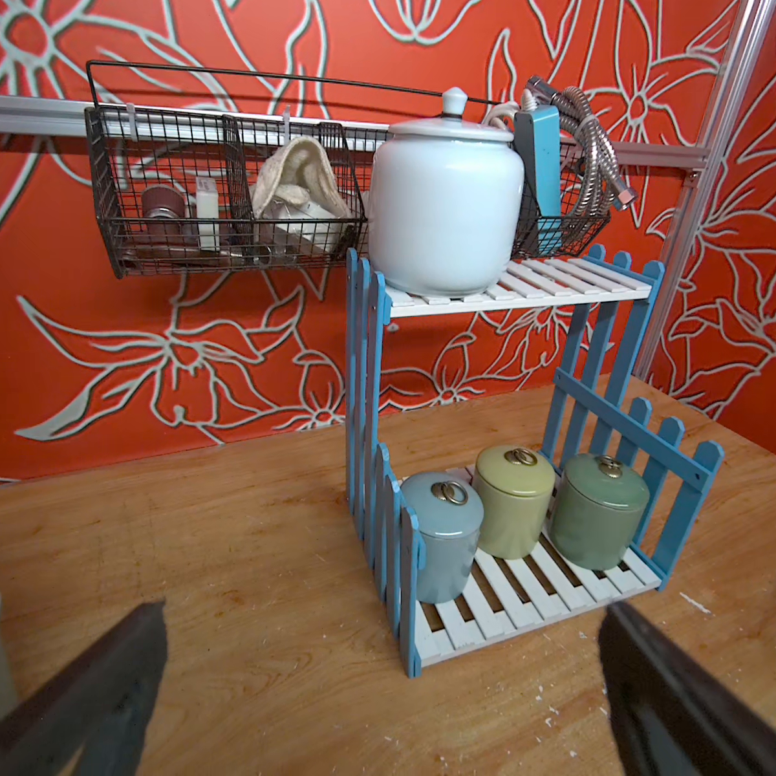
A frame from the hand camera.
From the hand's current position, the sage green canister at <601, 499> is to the right.
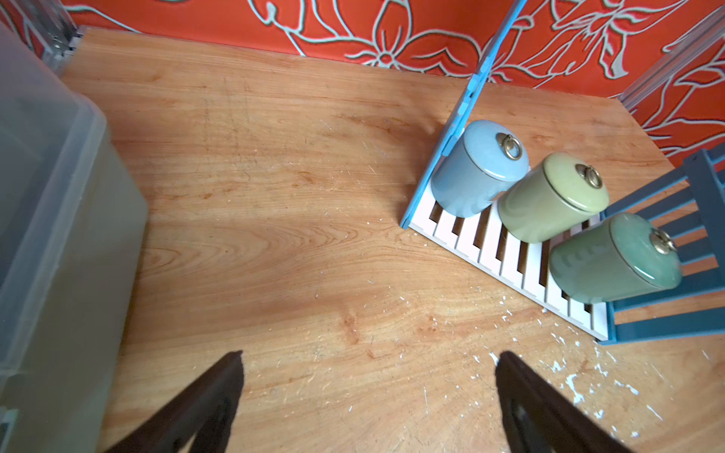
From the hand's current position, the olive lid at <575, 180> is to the right.
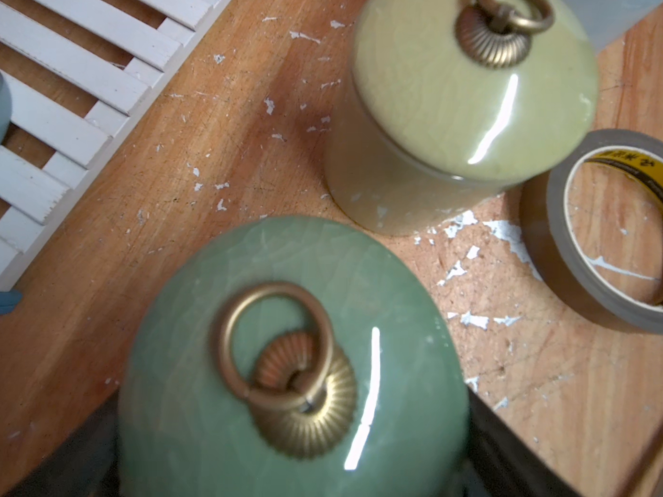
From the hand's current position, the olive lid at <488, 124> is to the right.
